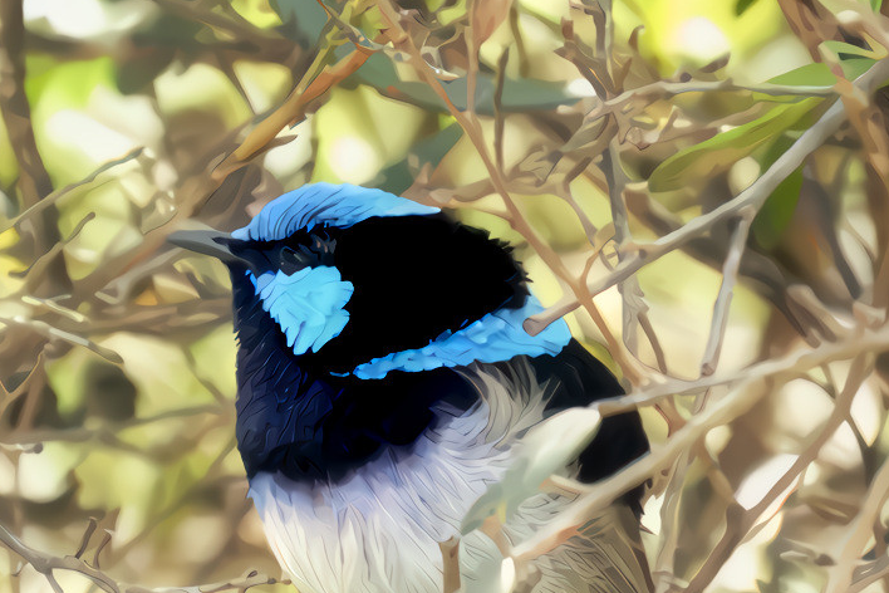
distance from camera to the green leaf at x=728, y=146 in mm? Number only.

188

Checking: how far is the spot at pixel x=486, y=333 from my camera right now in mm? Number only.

219

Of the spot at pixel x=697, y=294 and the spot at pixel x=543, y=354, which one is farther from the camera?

spot at pixel x=697, y=294

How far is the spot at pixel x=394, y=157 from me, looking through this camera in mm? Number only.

266

